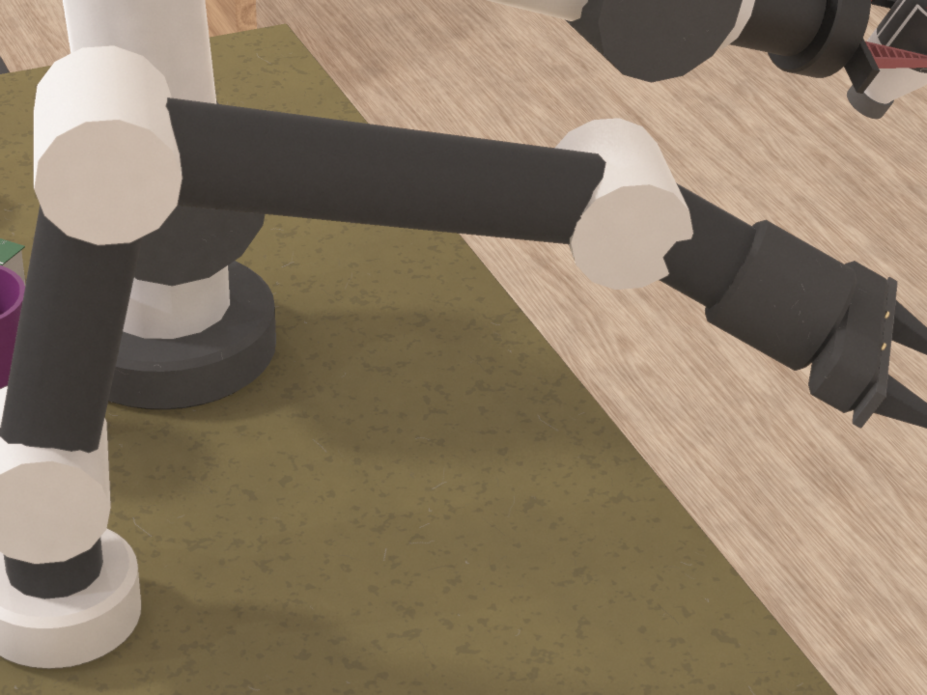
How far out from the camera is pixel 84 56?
97.7cm

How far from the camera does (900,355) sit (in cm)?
298.5

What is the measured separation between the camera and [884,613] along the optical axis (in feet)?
8.369

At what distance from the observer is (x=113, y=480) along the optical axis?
4.020ft

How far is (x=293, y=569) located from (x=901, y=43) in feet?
1.854

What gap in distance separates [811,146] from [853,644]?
1168mm

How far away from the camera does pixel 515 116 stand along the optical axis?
351.9 centimetres

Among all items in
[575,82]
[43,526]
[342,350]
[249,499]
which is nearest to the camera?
[43,526]

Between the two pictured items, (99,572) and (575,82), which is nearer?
(99,572)

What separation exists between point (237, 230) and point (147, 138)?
300 mm

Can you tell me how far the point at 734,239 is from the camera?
3.676 feet

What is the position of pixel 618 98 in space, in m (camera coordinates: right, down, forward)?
(0.257, -0.412, 3.575)

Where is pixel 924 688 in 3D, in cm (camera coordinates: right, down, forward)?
(52.4, 38.8, 244.8)

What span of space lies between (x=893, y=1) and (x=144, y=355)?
566 millimetres

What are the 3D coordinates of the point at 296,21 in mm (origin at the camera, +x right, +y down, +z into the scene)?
(-292, -572, 3782)

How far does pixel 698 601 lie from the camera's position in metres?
1.151

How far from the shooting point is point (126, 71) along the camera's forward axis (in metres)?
0.970

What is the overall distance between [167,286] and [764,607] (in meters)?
0.392

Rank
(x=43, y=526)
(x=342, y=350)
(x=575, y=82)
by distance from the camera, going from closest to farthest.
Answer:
(x=43, y=526)
(x=342, y=350)
(x=575, y=82)

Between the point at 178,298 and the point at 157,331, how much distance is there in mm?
26

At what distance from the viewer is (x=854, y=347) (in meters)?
1.105

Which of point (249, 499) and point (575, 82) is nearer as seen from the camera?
point (249, 499)
